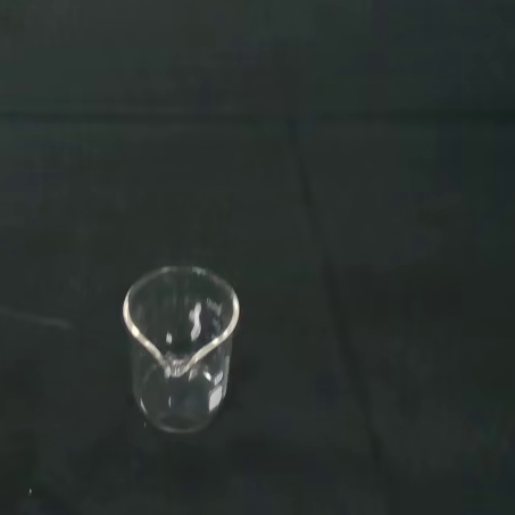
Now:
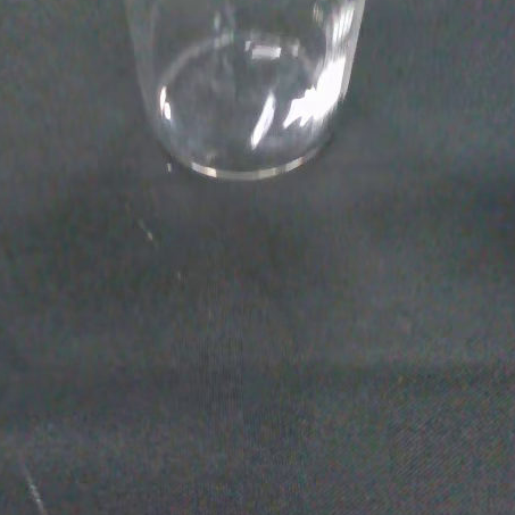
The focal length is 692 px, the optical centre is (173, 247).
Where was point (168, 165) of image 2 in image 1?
[144, 423]
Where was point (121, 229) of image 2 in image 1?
[124, 456]
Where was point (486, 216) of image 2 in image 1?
[288, 455]
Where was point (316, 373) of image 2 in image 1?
out of view
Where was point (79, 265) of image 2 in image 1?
[104, 474]
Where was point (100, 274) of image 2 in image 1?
[114, 479]
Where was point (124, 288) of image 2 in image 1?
[126, 486]
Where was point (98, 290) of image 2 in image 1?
[113, 487]
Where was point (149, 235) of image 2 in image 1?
[137, 460]
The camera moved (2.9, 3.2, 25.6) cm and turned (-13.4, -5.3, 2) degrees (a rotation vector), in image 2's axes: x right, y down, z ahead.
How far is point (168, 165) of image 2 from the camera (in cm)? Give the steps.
In image 1: (144, 423)
Lens distortion: small
Corrected for the turn = (144, 423) rotated by (13.4, 5.3, -2) degrees = (211, 257)
Parallax in y = 257 − 165 = 92 px
Pixels from centre = 257 − 247 = 10 px
Depth = (focal length × move down − pixels from centre × move ahead) ÷ parallax = (692 × 3.2 − 10 × 25.6) ÷ 92 = (2214.4 − 256) ÷ 92 = 1958.4 ÷ 92 = 21.3 cm
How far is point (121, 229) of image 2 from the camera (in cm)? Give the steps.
In image 1: (124, 456)
Lens distortion: small
Corrected for the turn = (124, 456) rotated by (13.4, 5.3, -2) degrees = (193, 288)
Parallax in x = 193 − 121 = 72 px
Pixels from centre = 193 − 173 = 20 px
Depth = (focal length × move right − pixels from centre × move ahead) ÷ parallax = (692 × 2.9 − 20 × 25.6) ÷ 72 = (2006.8 − 512) ÷ 72 = 1494.8 ÷ 72 = 20.8 cm
